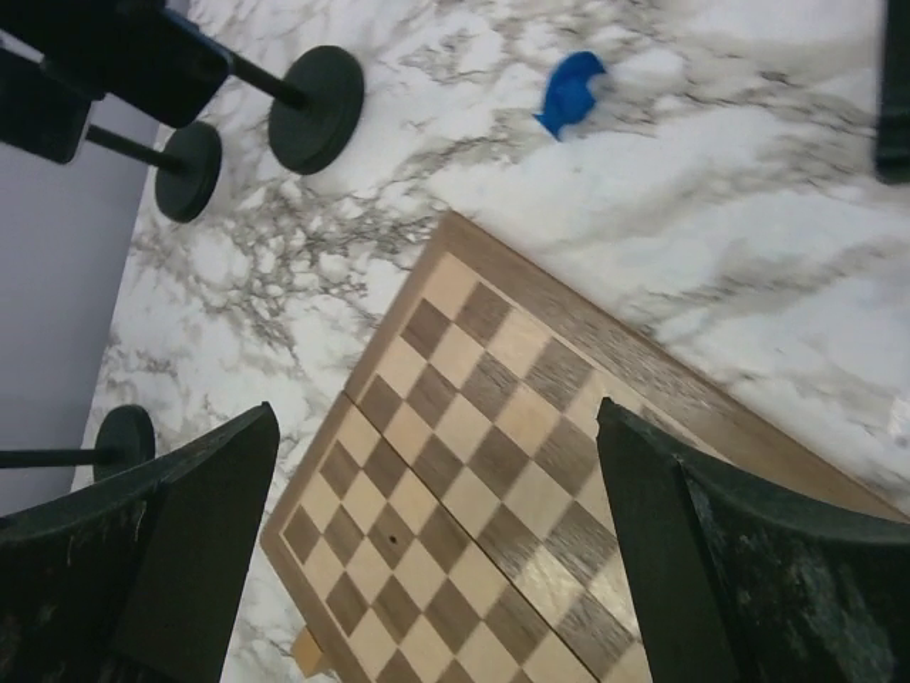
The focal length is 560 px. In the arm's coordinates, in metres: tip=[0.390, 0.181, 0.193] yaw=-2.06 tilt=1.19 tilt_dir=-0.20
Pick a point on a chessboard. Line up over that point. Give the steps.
Chessboard: pixel (441, 539)
Spot straight below the gripper: (644, 442)
Error right in the image ≈ -0.116 m
Error up in the image ≈ -0.053 m
Image right, in the arm's axes = (cos(yaw), sin(yaw)) = (cos(-2.06), sin(-2.06)) = (-0.470, -0.883)
Image up, in the arm's axes = (-sin(yaw), cos(yaw)) = (0.883, -0.470)
Move = error right * image right + error up * image up = -0.116 * (-0.470, -0.883) + (-0.053) * (0.883, -0.470) = (0.008, 0.127) m
Goal = tip + move = (0.390, 0.181) + (0.008, 0.127) = (0.398, 0.308) m
Length of the move = sqrt(0.008^2 + 0.127^2) = 0.127 m
Lined up before the move (within 0.02 m)? 0.127 >= 0.02, so no
